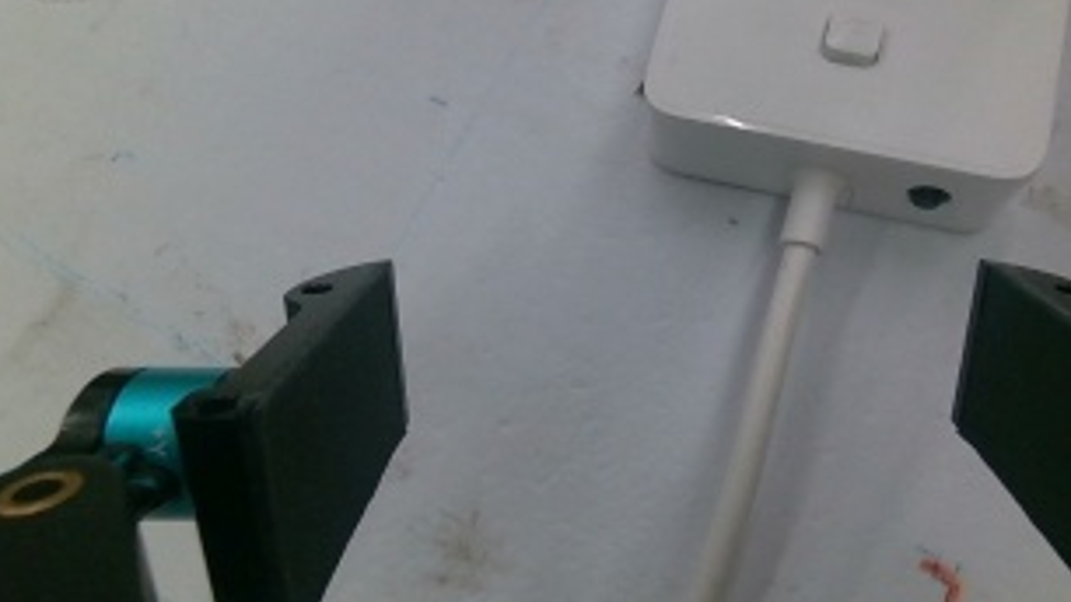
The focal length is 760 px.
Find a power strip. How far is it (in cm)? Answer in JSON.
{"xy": [855, 57], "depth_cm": 16.3}
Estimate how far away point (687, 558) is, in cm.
17.0
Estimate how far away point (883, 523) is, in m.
0.167
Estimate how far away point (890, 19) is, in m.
0.167
